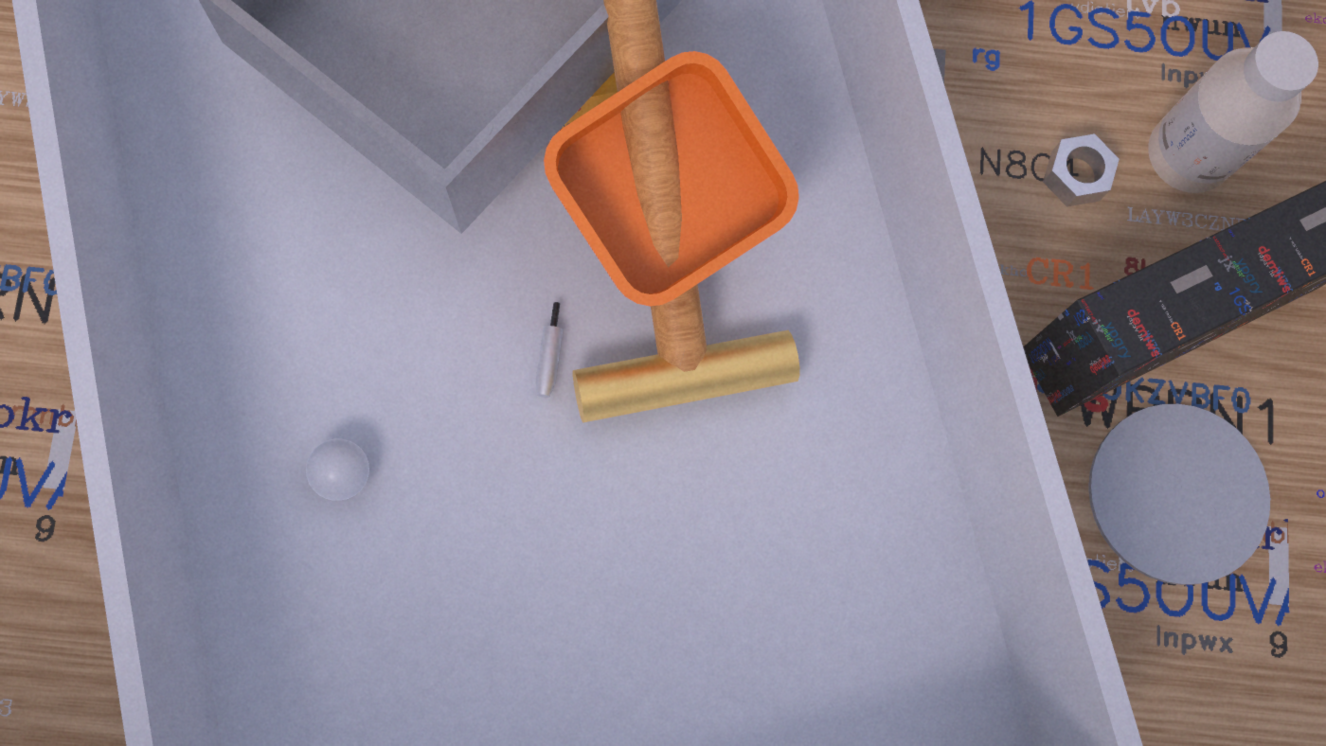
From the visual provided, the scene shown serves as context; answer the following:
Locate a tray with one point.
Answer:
(713, 174)

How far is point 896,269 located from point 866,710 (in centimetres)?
22.7

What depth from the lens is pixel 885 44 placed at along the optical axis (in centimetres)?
72.1

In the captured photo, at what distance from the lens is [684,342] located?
2.394 ft

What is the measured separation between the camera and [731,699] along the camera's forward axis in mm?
725

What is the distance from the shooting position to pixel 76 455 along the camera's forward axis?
73.9cm

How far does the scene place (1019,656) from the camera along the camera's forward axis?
28.37 inches

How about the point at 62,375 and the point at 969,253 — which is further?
the point at 62,375

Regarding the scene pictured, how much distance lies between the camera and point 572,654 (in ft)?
2.383

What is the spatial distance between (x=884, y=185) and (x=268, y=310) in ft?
1.057

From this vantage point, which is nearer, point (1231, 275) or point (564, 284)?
point (1231, 275)

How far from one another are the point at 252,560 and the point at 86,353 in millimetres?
147

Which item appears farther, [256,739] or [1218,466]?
[1218,466]

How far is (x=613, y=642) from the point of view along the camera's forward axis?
0.729 metres

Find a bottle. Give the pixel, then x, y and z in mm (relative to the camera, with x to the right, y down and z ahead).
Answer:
[1232, 112], at (276, -126, 723)

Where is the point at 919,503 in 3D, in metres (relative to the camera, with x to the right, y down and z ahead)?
(0.129, 0.066, 0.753)

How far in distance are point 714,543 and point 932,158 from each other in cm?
21.6

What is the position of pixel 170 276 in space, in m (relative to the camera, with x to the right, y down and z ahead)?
(-0.251, -0.049, 0.760)

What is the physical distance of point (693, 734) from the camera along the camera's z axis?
2.364 ft
